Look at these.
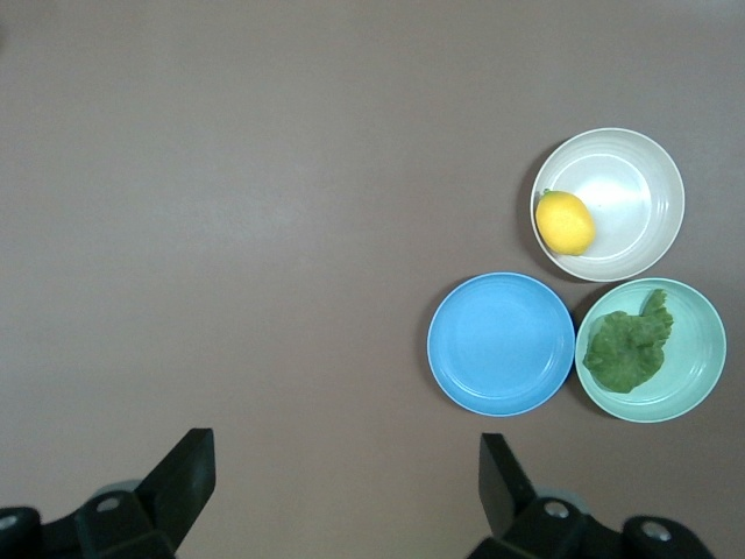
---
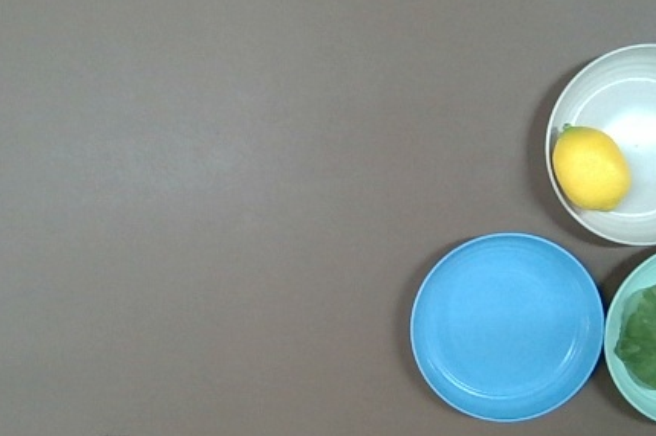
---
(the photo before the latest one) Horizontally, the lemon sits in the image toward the right.
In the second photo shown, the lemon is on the right.
